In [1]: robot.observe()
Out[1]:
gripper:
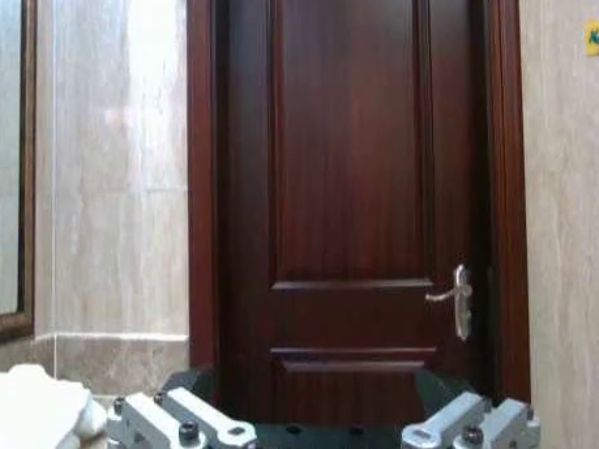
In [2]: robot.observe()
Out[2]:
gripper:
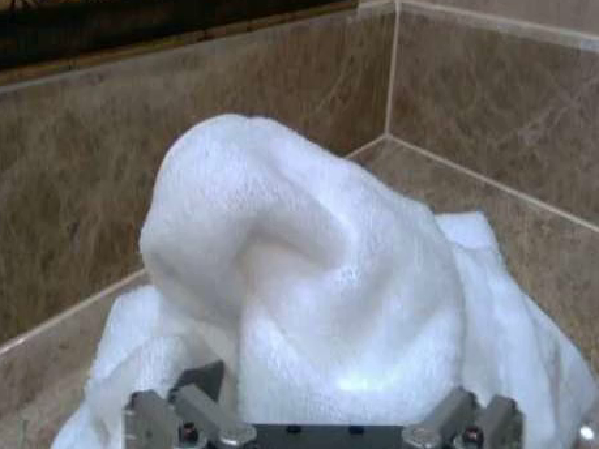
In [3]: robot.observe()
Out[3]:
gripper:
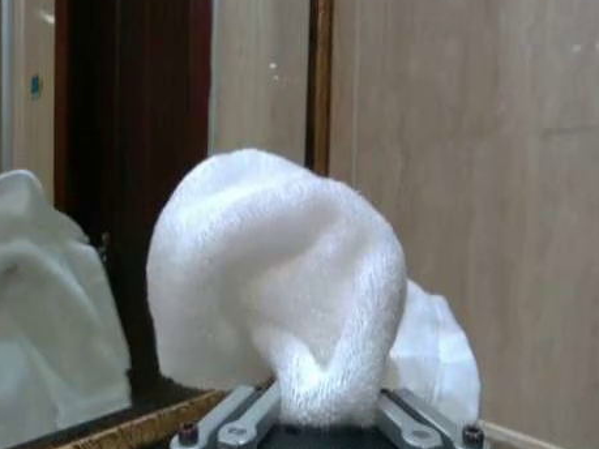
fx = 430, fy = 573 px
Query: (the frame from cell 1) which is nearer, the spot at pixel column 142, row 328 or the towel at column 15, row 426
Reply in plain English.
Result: The nearer to the camera, of the spot at pixel column 142, row 328 and the towel at column 15, row 426, is the towel at column 15, row 426.
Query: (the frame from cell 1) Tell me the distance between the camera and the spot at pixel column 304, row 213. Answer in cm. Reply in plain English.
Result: The distance from the camera to the spot at pixel column 304, row 213 is 118.5 cm.
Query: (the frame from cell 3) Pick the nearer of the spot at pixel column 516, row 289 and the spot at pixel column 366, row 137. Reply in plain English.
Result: The spot at pixel column 516, row 289 and the spot at pixel column 366, row 137 differ in depth, and the closer of them is the spot at pixel column 516, row 289.
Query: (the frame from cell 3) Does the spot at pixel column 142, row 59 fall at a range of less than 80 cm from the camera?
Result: No
